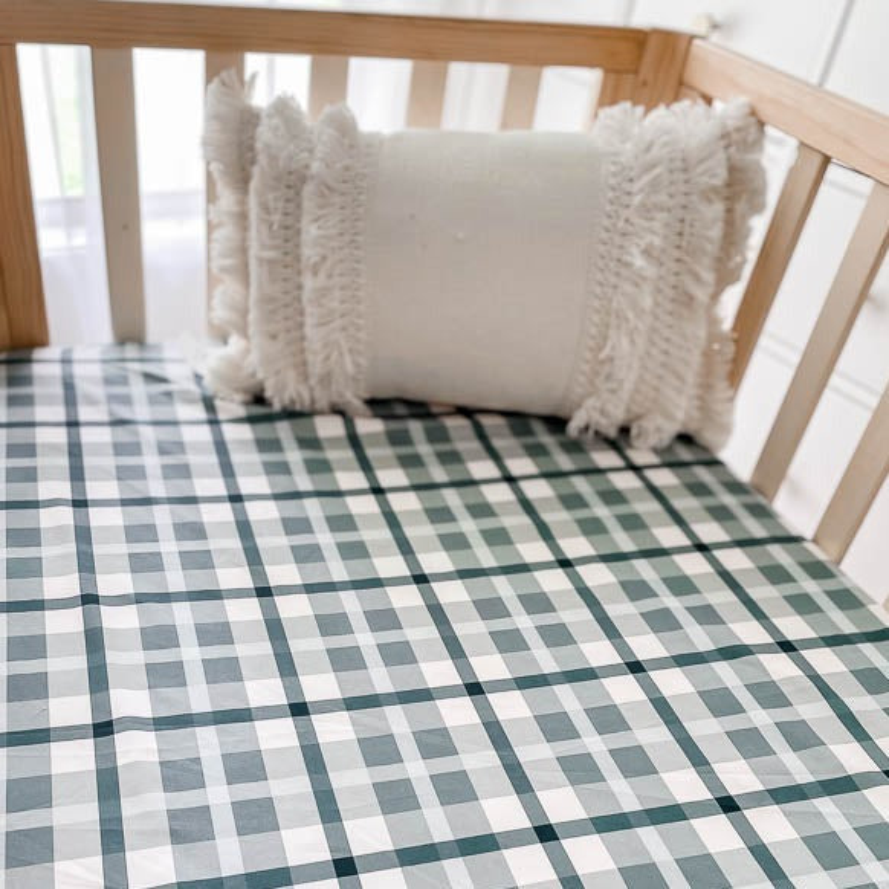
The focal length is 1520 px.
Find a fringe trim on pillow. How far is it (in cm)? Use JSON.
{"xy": [666, 271], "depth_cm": 144.9}
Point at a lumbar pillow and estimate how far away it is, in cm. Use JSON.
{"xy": [484, 265], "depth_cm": 143.2}
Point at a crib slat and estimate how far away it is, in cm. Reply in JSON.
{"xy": [119, 190], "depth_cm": 148.1}
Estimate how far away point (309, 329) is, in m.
1.447
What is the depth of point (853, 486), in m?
1.412
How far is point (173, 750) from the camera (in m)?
1.153
